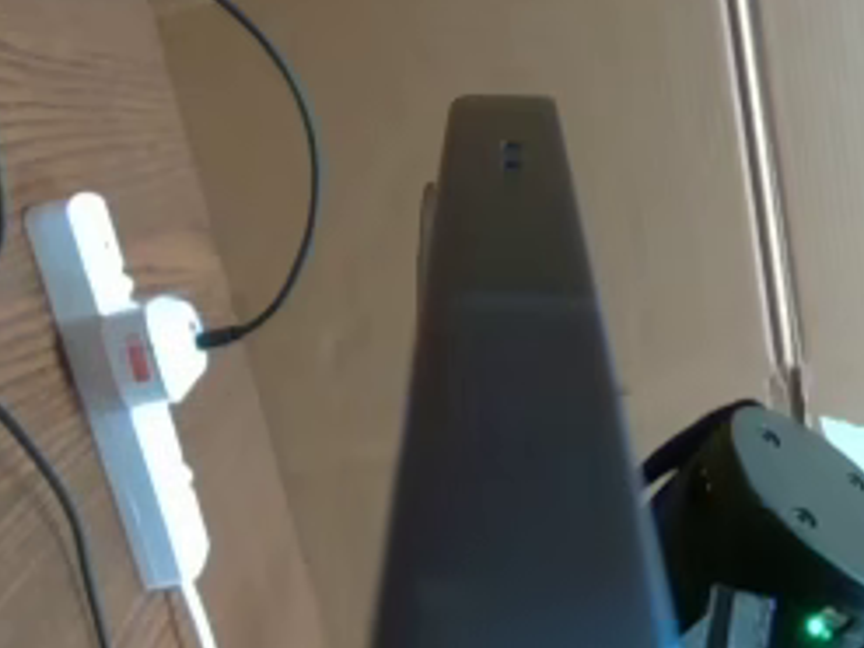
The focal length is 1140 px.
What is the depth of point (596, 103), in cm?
88.5
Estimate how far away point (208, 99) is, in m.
0.903
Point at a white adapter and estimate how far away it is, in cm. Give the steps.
Pixel: (127, 341)
Edge pixels: (83, 194), (206, 556)
Size in pixels = sqrt((206 - 83)**2 + (556 - 194)**2) = 382 px
Physical size ~ 20.2 cm
Depth = focal length * physical size / size in pixels = 1140 * 20.2 / 382 = 60.3 cm
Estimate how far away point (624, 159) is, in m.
0.895
